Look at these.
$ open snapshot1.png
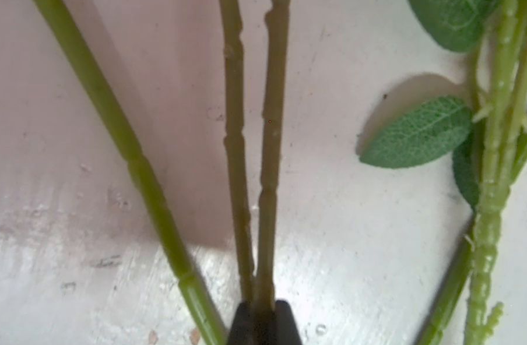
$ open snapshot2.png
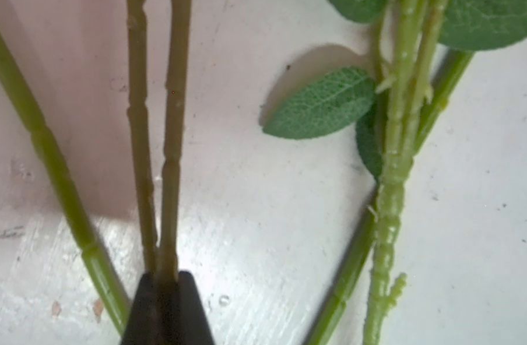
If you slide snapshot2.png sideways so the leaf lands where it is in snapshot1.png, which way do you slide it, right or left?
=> right
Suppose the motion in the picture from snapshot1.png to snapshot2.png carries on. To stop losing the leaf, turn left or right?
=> left
